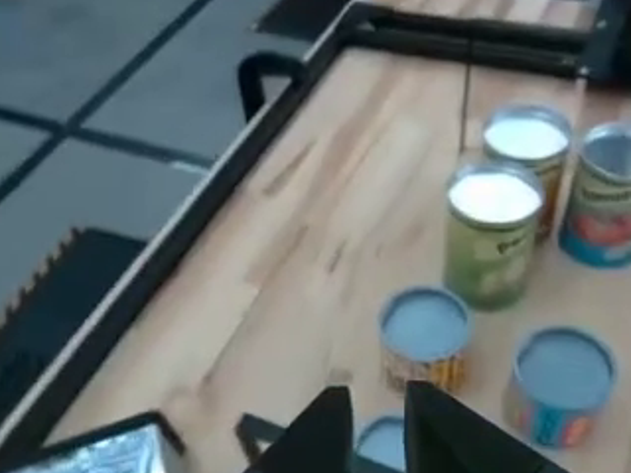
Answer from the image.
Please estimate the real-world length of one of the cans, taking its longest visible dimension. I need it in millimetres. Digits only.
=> 110
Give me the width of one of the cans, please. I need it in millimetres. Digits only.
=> 63
